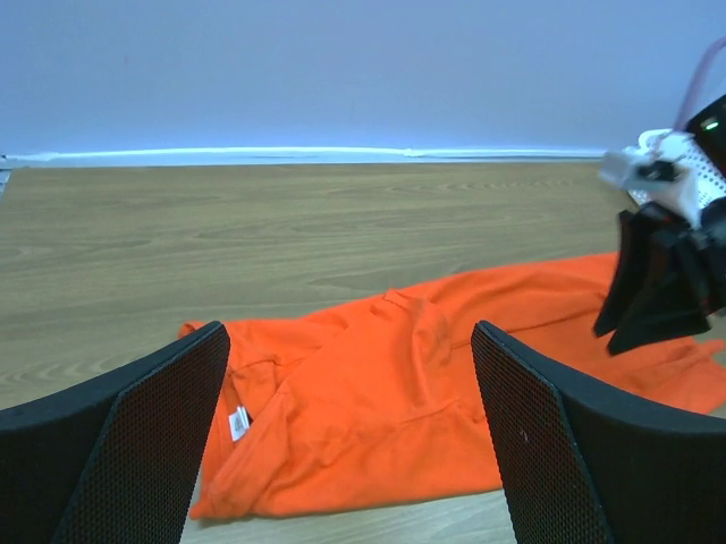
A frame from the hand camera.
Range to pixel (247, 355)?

41.9cm.

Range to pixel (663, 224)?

34.8cm.

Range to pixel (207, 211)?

58.2cm.

